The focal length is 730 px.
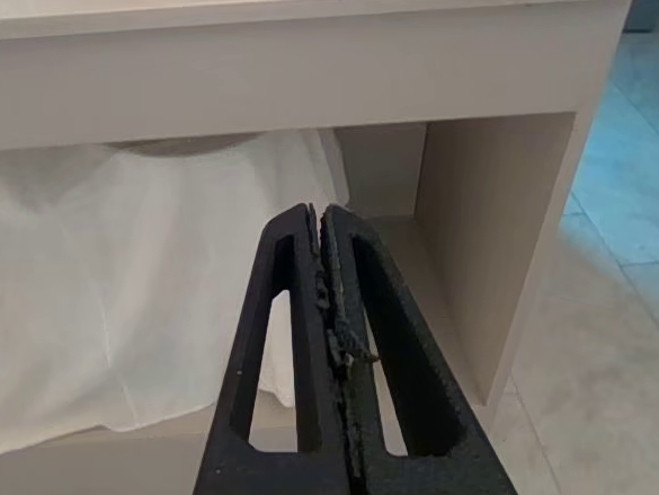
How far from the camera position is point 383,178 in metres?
1.032

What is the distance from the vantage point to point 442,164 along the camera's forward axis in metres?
0.917

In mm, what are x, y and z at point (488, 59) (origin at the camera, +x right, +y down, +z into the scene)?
(109, -132, 527)

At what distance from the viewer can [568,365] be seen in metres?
1.375

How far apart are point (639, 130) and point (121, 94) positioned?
170.9cm

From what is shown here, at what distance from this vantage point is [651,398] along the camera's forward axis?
133.6 centimetres

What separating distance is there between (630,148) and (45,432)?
158.1cm

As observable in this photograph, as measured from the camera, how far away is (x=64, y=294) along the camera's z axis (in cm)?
71.5

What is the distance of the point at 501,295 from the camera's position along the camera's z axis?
757mm

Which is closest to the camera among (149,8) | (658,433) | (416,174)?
(149,8)

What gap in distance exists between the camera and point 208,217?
0.685 meters

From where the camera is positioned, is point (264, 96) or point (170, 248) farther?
point (170, 248)

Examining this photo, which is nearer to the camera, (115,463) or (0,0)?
(0,0)

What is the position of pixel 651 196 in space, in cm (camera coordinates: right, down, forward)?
(72.8, -11.5, 174.0)

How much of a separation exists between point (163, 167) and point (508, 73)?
0.304 m

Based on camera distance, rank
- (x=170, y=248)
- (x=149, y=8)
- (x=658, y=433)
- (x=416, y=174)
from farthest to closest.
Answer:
(x=658, y=433)
(x=416, y=174)
(x=170, y=248)
(x=149, y=8)

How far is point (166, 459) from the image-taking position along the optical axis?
2.667ft

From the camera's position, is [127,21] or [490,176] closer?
[127,21]

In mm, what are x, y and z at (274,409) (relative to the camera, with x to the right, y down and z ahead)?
(-64, 180, 800)

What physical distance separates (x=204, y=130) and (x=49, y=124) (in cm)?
11.1

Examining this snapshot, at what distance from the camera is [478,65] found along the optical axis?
20.81 inches

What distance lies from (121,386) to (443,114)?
1.469 ft

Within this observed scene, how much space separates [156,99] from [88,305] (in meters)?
0.298
